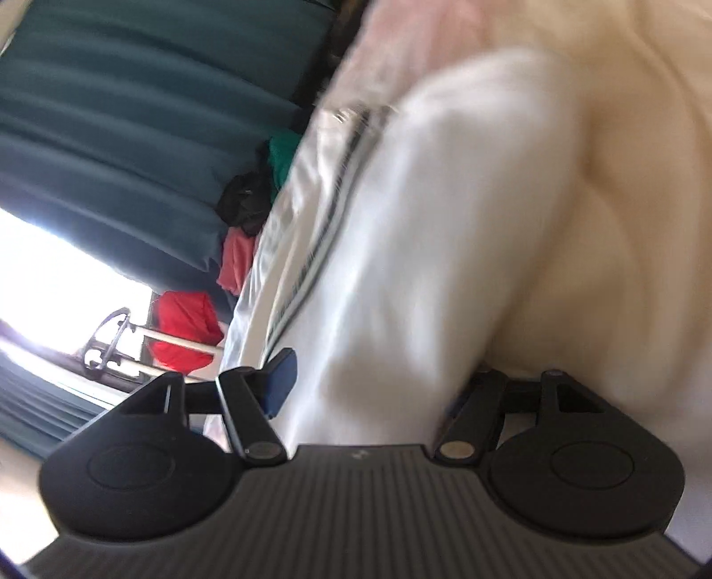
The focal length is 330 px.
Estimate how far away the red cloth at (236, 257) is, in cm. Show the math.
True span ≈ 23.9 cm
Edges: (229, 291), (243, 231)
Apparent span = √((243 - 229)² + (291 - 231)²) = 62 px
Distance from the camera = focal length × true span / apparent span = 330 × 23.9 / 62 = 127.2 cm
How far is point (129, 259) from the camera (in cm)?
121.4
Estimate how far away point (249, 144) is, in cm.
129.8
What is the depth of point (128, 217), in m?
1.169
